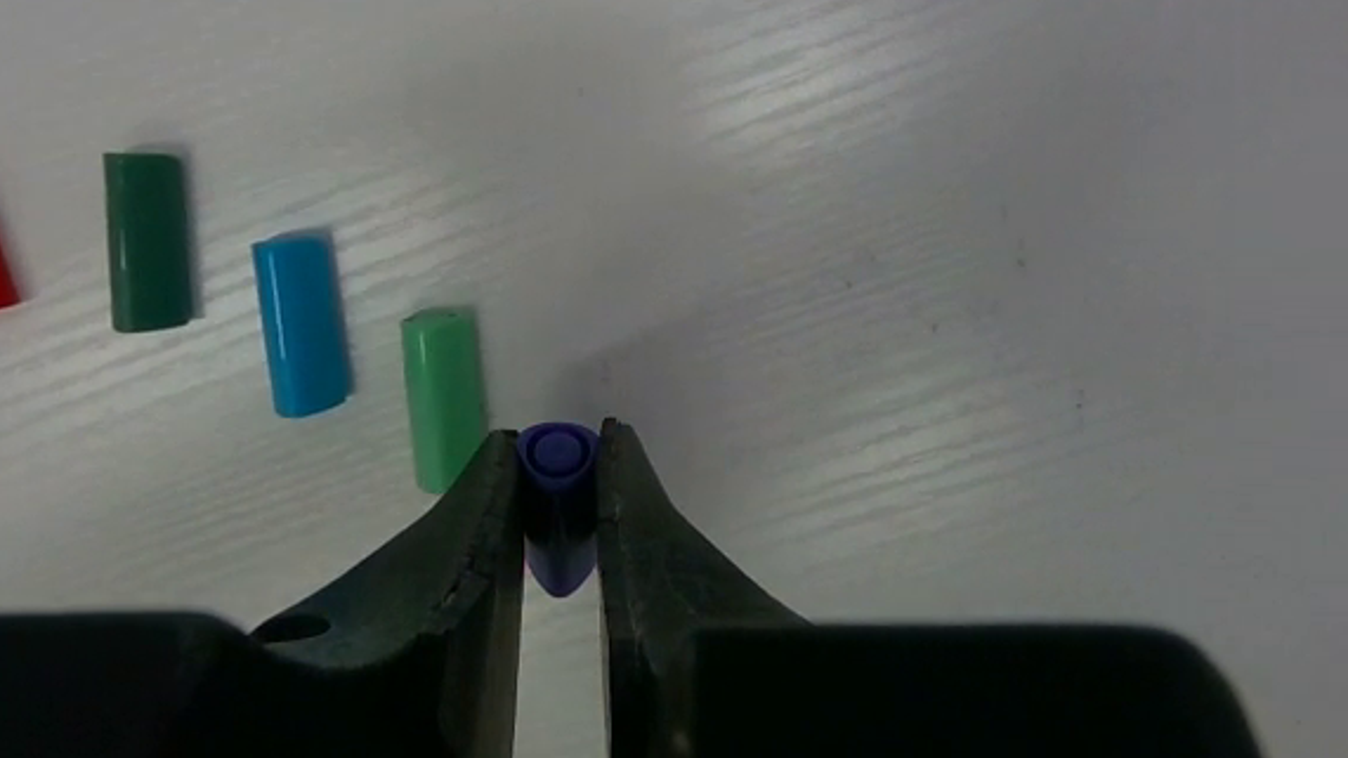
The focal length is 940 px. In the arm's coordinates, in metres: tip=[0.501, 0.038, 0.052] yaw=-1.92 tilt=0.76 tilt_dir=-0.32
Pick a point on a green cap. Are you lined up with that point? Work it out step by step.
Green cap: pixel (442, 364)
Spot straight below the gripper: (564, 450)
Offset right in the image ≈ -0.022 m
Offset up in the image ≈ 0.012 m
Image right, in the arm's axes = (cos(yaw), sin(yaw)) = (cos(-1.92), sin(-1.92)) = (-0.342, -0.940)
Image up, in the arm's axes = (-sin(yaw), cos(yaw)) = (0.940, -0.342)
Move = offset right · image right + offset up · image up = -0.022 · (-0.342, -0.940) + 0.012 · (0.940, -0.342) = (0.019, 0.017) m
Target = tip + move = (0.501, 0.038) + (0.019, 0.017) = (0.520, 0.055) m
Length of the move = √(0.019² + 0.017²) = 0.025 m
Lined up (within 0.02 m)? 0.025 ≥ 0.02, so no
